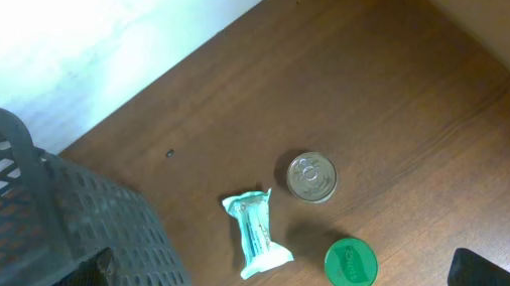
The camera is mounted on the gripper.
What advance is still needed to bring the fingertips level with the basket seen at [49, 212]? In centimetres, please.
About 15cm.
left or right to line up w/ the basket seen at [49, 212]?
Left, judging by the image.
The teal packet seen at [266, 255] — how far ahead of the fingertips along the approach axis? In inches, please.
Around 11in to go.
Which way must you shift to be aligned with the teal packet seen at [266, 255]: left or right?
Easy: left.
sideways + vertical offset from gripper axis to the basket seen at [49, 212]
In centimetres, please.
It's 20cm left and 10cm down in the gripper's frame.
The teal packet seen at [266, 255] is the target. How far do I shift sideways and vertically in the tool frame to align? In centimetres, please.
Shift 3cm left and 26cm down.
